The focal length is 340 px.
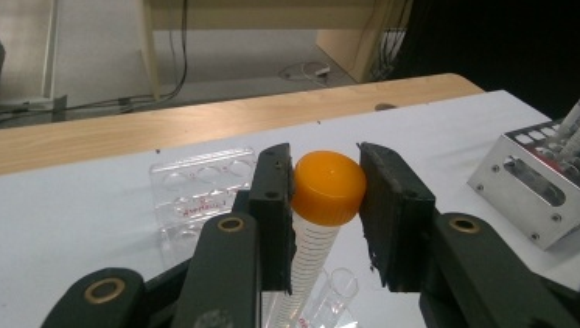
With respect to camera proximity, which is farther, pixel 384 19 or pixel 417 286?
pixel 384 19

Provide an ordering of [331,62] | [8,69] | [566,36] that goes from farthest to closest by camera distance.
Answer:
[331,62] → [8,69] → [566,36]

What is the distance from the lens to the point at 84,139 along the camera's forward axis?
37.5 cm

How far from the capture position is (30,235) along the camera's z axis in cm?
26.0

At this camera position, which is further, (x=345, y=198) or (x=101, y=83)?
(x=101, y=83)

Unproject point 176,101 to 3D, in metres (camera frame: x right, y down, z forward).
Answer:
(-0.534, -0.293, 1.594)

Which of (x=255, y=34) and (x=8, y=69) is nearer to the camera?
(x=8, y=69)

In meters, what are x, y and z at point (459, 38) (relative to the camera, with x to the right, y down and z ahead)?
(0.640, -0.475, 1.271)

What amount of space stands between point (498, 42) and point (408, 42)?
411 mm

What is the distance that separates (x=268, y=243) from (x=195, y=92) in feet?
5.58

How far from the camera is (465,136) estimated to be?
18.52 inches

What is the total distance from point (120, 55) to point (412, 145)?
185.9 cm

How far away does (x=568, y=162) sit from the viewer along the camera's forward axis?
32.4 centimetres

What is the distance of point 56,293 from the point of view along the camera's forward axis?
0.23 metres

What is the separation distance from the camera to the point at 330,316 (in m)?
0.18

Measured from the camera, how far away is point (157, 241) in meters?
0.27

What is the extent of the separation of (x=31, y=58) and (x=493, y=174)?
2066 mm

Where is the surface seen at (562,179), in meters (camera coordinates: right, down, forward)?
(0.249, 0.014, 0.306)

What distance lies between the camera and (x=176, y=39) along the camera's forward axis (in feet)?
6.17

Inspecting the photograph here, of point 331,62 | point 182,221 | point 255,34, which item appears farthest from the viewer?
point 255,34

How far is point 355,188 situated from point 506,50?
1.30 meters

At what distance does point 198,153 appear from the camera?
0.36m

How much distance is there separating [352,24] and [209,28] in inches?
29.06
